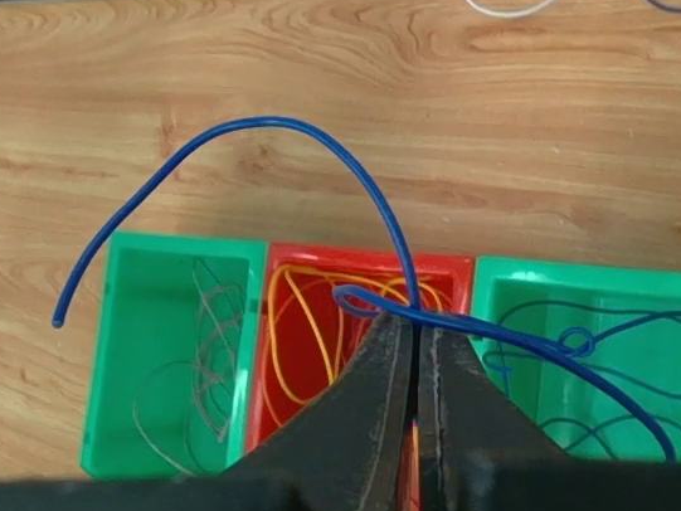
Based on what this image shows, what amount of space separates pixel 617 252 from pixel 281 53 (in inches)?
10.50

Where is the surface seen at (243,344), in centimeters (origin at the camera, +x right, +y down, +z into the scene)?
(-5.0, 4.7, 44.1)

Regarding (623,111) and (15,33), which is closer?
(623,111)

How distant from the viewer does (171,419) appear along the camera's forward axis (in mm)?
548

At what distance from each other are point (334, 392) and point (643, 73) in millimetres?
370

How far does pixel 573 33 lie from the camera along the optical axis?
439mm

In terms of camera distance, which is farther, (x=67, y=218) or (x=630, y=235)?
(x=67, y=218)

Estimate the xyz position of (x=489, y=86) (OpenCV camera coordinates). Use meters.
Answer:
(0.087, -0.099, 0.465)

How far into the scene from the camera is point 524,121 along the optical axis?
450 mm

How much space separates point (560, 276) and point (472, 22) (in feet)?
0.642

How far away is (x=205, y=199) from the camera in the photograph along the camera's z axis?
0.574 m

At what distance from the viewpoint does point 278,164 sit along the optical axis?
54.2 centimetres

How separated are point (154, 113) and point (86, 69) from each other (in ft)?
0.293

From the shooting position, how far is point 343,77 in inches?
20.53

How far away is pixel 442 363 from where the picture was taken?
0.111 metres

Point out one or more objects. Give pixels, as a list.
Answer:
- blue cable (272, 123)

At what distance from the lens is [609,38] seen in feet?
1.405
